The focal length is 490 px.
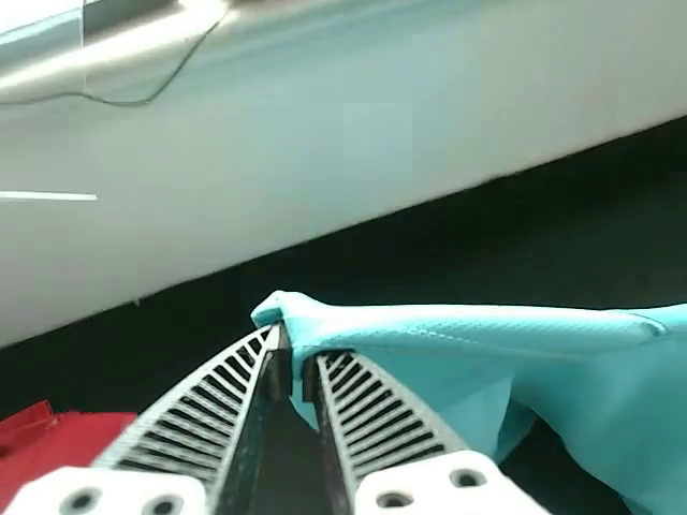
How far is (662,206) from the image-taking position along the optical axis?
1.563 ft

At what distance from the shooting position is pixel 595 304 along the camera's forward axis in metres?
0.442

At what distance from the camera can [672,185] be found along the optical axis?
0.488 m

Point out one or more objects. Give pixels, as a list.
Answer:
- red shirt (43, 440)
